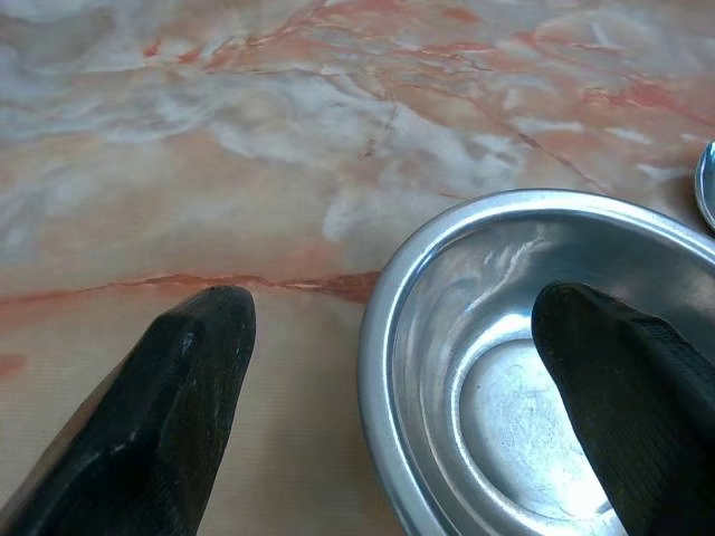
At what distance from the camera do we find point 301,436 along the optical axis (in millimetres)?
134

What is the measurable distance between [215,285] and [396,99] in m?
0.141

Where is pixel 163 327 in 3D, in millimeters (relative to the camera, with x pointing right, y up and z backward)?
(-31, -9, -73)

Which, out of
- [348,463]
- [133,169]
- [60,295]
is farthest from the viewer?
[133,169]

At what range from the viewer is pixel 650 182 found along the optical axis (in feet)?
0.694

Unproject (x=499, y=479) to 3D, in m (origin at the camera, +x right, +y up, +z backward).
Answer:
(0.040, -0.061, -0.131)

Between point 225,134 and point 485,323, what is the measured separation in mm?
150

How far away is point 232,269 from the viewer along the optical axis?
0.172 metres

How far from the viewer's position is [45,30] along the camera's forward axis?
0.272m

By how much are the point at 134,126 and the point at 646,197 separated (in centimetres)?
24.2

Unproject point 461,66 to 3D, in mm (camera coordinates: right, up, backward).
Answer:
(59, 118, -266)

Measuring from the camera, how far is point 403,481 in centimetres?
8.9

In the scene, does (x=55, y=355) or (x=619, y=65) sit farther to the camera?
(x=619, y=65)

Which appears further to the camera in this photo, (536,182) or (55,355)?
(536,182)

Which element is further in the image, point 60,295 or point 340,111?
point 340,111

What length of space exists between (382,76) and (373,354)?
0.641ft

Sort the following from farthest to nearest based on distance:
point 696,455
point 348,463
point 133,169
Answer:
point 133,169 → point 348,463 → point 696,455

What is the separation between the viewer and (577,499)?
12.9cm

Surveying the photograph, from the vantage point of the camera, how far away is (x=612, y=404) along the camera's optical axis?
0.073m

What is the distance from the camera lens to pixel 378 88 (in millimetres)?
247

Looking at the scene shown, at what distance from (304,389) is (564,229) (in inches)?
3.72

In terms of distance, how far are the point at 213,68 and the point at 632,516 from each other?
26.6cm

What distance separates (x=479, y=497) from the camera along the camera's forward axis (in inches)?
5.01
